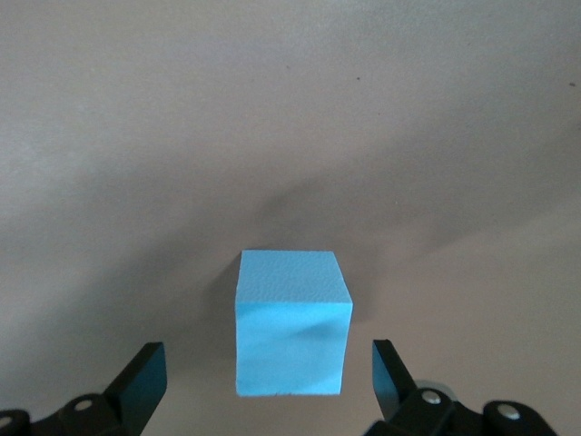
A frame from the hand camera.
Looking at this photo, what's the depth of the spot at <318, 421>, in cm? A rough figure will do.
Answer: ~28 centimetres
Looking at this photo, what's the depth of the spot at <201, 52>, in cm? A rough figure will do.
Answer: ~18 centimetres
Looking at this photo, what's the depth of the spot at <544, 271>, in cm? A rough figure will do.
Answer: ~24 centimetres
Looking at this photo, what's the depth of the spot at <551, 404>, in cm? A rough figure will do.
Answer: ~29 centimetres
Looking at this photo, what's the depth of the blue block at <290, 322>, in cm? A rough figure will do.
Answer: ~17 centimetres
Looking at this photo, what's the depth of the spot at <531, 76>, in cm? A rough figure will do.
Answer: ~20 centimetres
